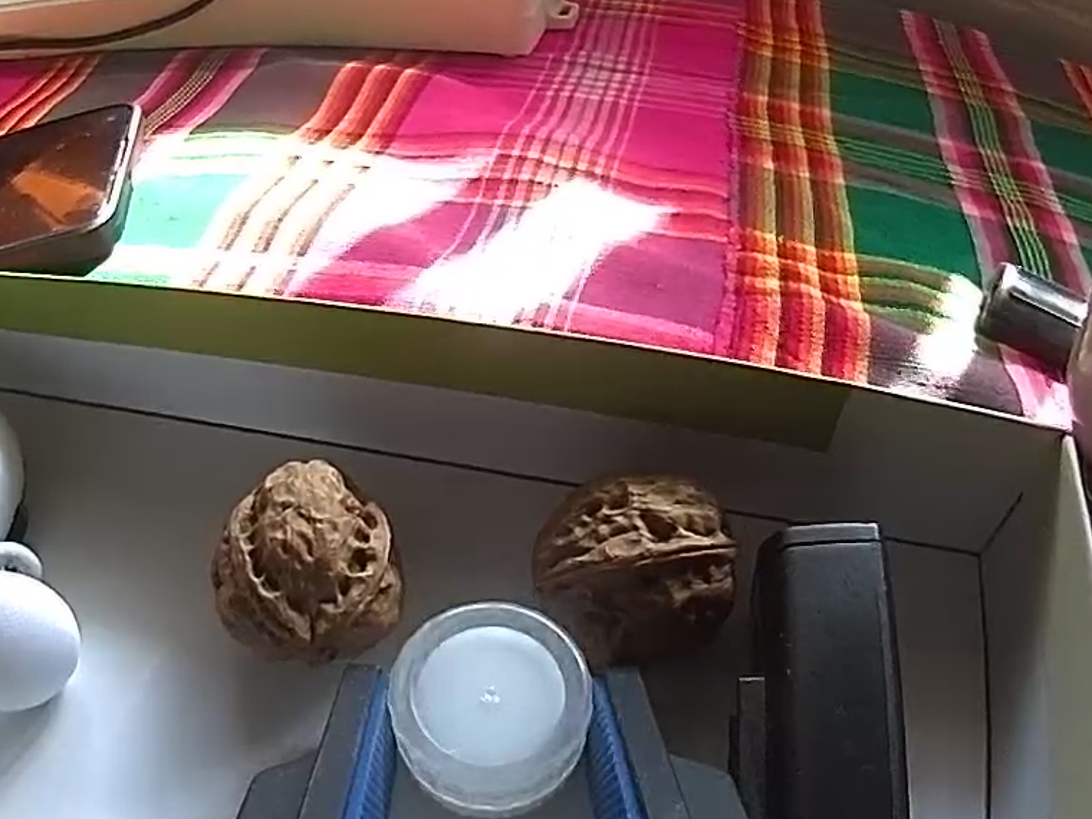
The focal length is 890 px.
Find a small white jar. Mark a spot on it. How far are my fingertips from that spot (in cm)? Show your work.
Where the fingertips would meet: pixel (489, 714), depth ≈ 12.9 cm
Small white jar: pixel (490, 709), depth ≈ 11.2 cm
Forward = object depth - fingertip depth = 11.2 - 12.9 = -1.7 cm
Right of the fingertips ≈ 0.0 cm
Down from the fingertips ≈ -0.6 cm
Distance = sqrt(forward^2 + right^2 + down^2) = sqrt((-1.7)^2 + 0.0^2 + (-0.6)^2) = 1.8 cm
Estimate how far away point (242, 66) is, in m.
0.274
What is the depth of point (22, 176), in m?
0.218
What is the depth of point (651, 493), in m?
0.122
